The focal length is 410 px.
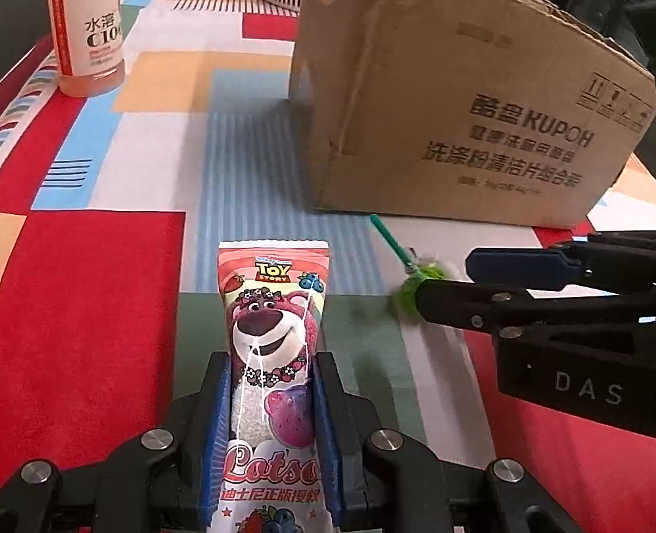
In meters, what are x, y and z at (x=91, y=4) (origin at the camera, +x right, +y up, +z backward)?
(-0.169, 0.200, -0.217)

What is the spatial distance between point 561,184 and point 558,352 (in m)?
0.203

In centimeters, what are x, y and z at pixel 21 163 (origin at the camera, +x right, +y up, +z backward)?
(-20.5, 7.1, -21.0)

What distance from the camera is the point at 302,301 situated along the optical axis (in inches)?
5.01

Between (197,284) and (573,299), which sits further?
(197,284)

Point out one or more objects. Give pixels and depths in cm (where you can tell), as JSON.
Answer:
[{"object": "tall cardboard box", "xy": [460, 79], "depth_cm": 17.3}, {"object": "colourful tablecloth", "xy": [92, 276], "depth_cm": 17.7}, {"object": "pink Lotso bear snack packet", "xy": [269, 407], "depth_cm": 10.7}, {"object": "lollipop", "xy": [411, 286]}]

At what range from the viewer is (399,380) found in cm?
18.4

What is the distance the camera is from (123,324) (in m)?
0.167

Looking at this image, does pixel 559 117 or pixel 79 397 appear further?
pixel 559 117

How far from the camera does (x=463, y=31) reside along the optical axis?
152mm

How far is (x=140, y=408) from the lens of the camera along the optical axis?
14.6 centimetres

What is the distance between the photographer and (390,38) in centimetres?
15.3

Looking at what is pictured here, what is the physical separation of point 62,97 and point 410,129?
11.23 inches

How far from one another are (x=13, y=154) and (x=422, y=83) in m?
0.267

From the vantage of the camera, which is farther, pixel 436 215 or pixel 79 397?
pixel 436 215

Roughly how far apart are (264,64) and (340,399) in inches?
13.88

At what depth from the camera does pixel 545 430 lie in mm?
183

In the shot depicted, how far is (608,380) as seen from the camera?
0.258 ft
